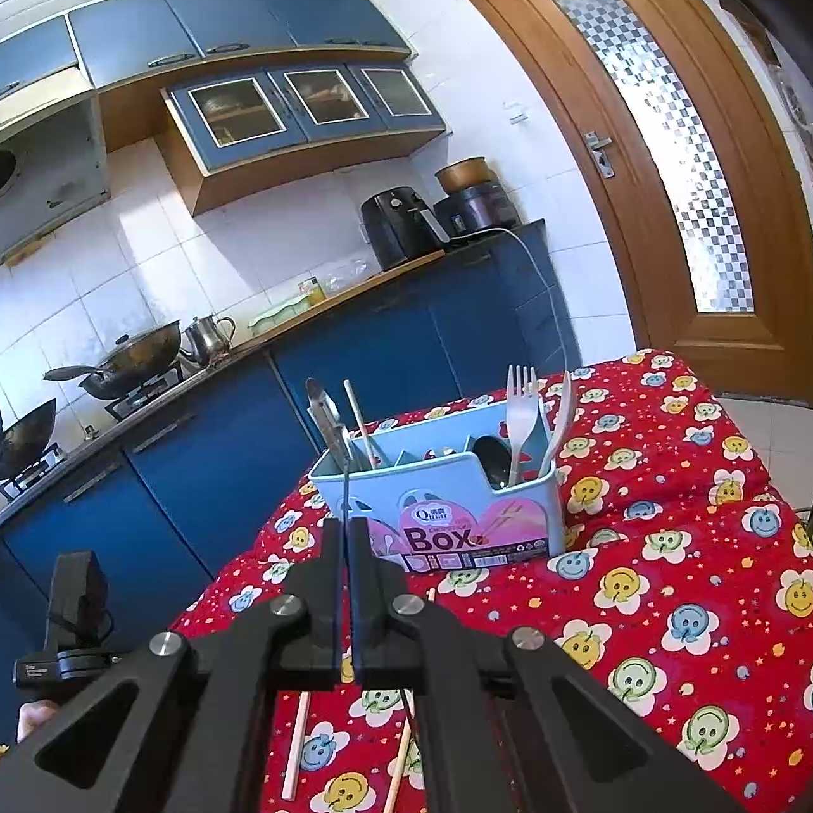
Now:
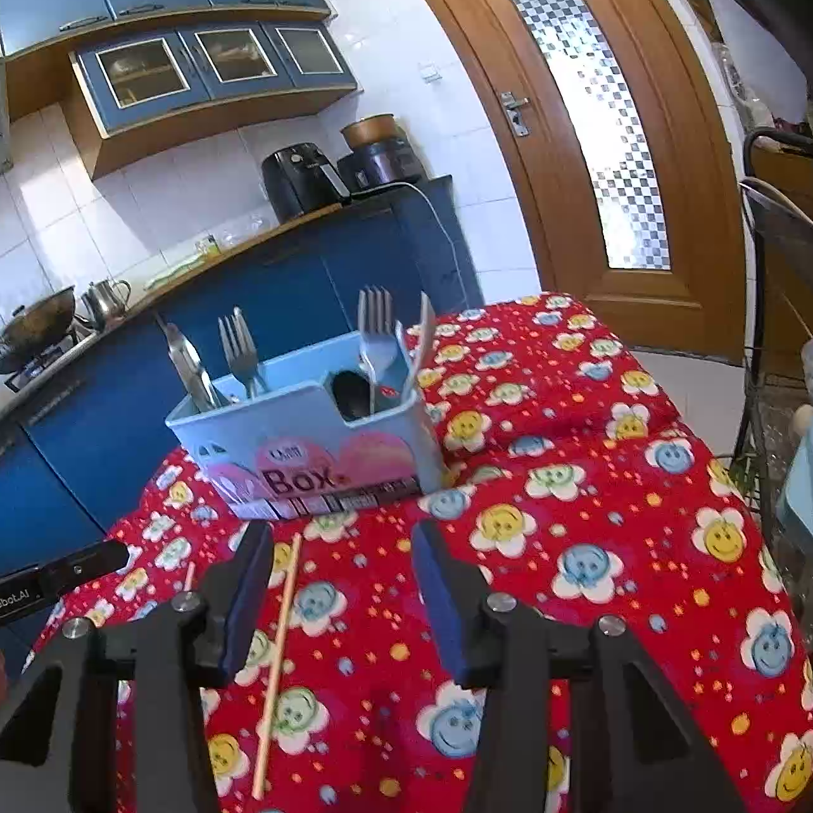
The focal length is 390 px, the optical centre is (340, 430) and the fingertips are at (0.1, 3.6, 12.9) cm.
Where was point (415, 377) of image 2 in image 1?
[555, 448]
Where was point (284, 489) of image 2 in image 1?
[423, 546]
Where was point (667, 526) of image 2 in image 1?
[756, 587]
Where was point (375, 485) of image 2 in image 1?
[509, 546]
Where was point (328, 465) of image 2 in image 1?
[469, 527]
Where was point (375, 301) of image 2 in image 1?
[522, 376]
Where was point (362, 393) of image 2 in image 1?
[502, 460]
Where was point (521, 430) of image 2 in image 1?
[636, 495]
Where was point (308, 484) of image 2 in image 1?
[447, 542]
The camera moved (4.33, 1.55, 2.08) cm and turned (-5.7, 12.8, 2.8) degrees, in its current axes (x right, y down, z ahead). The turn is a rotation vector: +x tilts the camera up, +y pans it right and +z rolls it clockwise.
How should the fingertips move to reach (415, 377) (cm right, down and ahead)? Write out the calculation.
In image 1: (555, 448)
Lens distortion: too large to triangulate
Estimated depth ≈ 24.6 cm
Right of the camera = (x - centre x) · depth / focal length = (415 - 340) · 24.6 / 390 = 4.7 cm
Down from the camera = (y - centre y) · depth / focal length = (377 - 430) · 24.6 / 390 = -3.3 cm
Offset = (right, down, depth) - fingertips = (4.7, -3.3, 24.6) - (0.1, 3.6, 12.9) = (4.6, -6.9, 11.7) cm
Would the fingertips close on that exact spot? no
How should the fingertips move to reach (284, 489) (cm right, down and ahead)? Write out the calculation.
In image 1: (423, 546)
Lens distortion: too large to triangulate
Estimated depth ≈ 28.8 cm
Right of the camera = (x - centre x) · depth / focal length = (284 - 340) · 28.8 / 390 = -4.1 cm
Down from the camera = (y - centre y) · depth / focal length = (489 - 430) · 28.8 / 390 = 4.4 cm
Offset = (right, down, depth) - fingertips = (-4.1, 4.4, 28.8) - (0.1, 3.6, 12.9) = (-4.2, 0.8, 15.9) cm
Would the fingertips close on that exact spot? no
